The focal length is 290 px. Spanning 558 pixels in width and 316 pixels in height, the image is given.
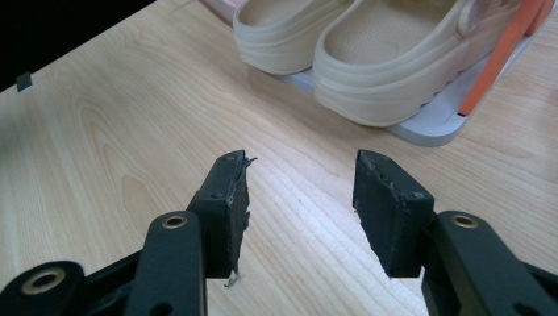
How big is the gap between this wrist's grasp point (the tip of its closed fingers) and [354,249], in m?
0.096

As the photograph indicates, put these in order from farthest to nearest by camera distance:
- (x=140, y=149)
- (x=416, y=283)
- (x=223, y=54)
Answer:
(x=223, y=54) → (x=140, y=149) → (x=416, y=283)

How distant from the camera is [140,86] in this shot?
348 mm

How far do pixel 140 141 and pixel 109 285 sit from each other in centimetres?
25.3

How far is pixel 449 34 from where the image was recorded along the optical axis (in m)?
0.189

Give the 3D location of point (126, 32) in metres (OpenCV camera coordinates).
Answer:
(-0.238, -0.197, 0.446)

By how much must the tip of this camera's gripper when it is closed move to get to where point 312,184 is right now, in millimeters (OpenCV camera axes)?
(17, 14, 104)

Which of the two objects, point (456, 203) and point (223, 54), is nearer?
point (456, 203)

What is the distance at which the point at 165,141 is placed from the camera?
28.2 cm

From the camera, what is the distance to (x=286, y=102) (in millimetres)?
274

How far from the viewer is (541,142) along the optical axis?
195 millimetres

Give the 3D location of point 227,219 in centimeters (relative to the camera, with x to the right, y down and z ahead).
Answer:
(-1.3, 1.6, 7.3)

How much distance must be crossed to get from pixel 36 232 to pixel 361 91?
11.75 inches

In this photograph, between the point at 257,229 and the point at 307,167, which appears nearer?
the point at 257,229

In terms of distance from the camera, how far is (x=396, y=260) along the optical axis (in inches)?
3.01

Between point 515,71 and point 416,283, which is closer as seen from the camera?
point 416,283

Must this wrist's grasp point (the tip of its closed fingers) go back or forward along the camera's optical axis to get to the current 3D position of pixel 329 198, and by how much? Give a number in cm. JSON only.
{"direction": "forward", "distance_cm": 9.4}

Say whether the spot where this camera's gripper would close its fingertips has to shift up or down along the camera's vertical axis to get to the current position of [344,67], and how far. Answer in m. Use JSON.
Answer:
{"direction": "up", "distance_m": 0.066}

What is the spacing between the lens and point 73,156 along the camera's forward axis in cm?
30.1

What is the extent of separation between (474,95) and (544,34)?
12.6 cm

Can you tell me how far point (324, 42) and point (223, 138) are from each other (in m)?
0.122

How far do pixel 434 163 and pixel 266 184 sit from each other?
4.89 inches

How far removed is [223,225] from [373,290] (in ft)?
0.431

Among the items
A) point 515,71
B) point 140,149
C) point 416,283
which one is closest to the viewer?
point 416,283

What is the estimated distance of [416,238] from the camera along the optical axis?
7.4cm

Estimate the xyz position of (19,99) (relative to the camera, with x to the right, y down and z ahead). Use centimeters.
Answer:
(-36.5, -8.2, 40.0)

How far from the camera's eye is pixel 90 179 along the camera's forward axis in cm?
27.5
